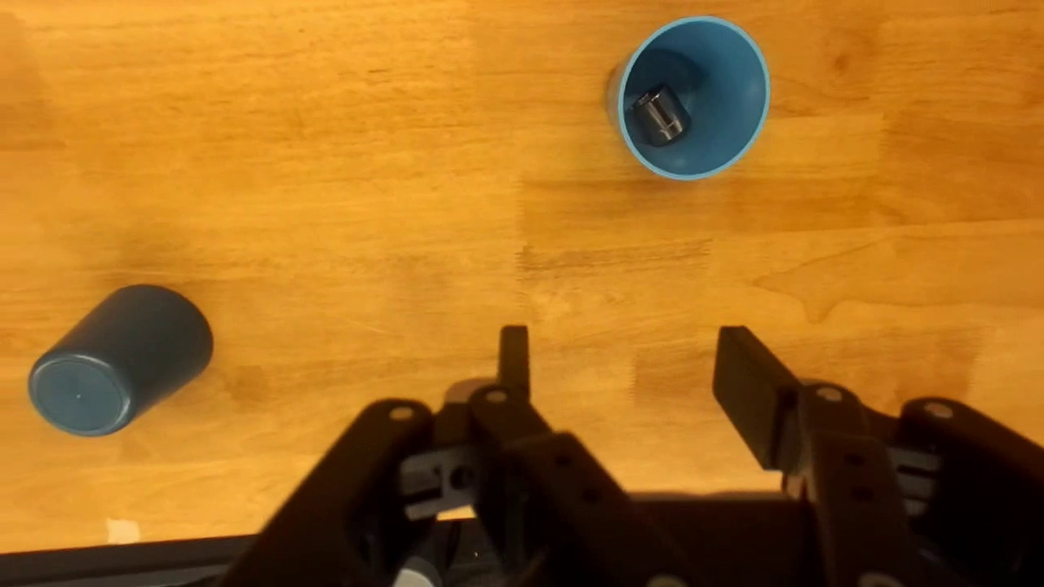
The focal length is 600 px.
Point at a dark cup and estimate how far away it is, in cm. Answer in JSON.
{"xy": [134, 351], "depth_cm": 33.9}
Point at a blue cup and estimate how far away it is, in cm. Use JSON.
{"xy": [728, 101], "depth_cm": 32.6}
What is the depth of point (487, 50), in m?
0.36
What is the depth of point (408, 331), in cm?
42.2
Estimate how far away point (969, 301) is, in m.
0.45
